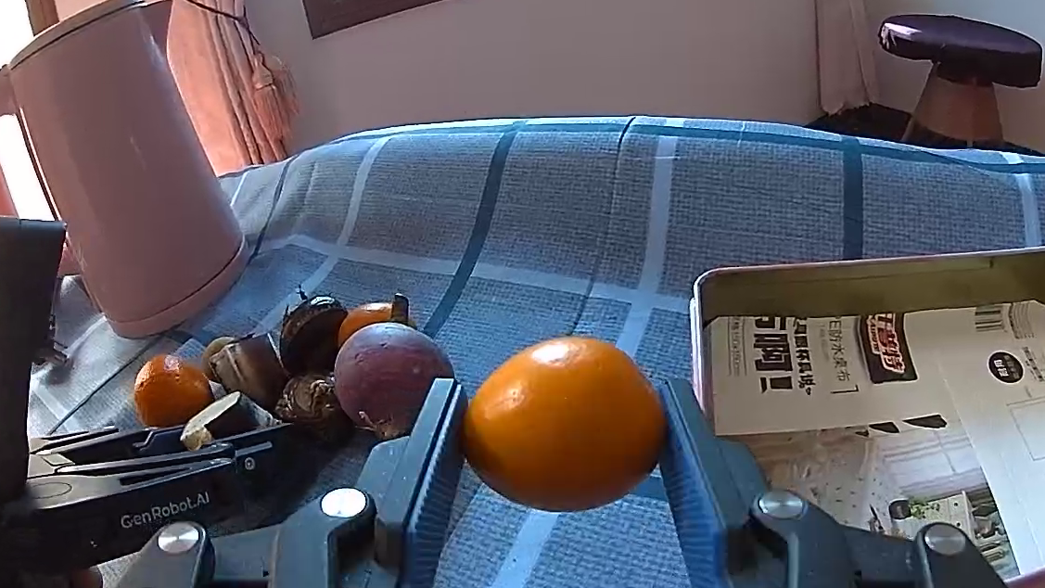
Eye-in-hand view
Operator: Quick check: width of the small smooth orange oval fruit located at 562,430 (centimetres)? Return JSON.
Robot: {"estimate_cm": 3.7}
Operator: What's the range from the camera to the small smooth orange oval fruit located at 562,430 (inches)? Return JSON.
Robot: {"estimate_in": 3.9}
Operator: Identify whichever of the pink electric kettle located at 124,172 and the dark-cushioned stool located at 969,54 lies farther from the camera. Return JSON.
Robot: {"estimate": "dark-cushioned stool"}
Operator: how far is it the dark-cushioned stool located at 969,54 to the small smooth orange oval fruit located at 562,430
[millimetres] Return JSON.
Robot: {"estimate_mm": 1869}
